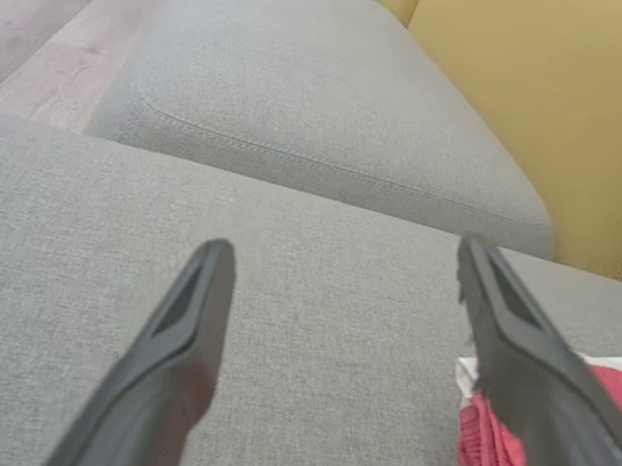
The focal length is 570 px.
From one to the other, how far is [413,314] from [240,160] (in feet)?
0.965

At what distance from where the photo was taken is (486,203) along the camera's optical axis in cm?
65.4

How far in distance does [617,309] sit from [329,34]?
24.85 inches

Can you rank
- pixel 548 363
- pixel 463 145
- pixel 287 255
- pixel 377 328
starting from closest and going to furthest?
pixel 548 363, pixel 377 328, pixel 287 255, pixel 463 145

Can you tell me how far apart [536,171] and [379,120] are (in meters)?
0.303

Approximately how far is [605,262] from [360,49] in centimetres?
48.3

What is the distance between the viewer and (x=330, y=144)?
0.608m

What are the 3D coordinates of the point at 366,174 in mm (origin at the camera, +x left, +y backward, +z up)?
(-60, -608, 63)

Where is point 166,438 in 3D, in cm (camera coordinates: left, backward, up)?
(1.8, -7.4, -2.6)

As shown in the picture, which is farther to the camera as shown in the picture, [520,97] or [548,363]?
[520,97]

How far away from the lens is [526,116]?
2.936 ft

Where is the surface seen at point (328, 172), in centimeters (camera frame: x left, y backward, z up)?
(-1.9, -59.5, 6.4)

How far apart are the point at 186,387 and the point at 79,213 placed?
263 mm

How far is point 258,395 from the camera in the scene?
25.2cm

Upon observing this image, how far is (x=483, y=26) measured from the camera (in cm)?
112.8

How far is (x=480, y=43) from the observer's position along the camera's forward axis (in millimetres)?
1115

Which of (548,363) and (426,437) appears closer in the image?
(548,363)

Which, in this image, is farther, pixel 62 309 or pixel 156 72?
pixel 156 72

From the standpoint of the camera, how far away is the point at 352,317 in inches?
12.43

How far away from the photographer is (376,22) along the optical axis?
119.1 cm

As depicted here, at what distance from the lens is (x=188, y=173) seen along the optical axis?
0.419 metres

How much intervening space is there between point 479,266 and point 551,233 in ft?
2.227

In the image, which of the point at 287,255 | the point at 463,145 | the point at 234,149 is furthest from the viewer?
the point at 463,145
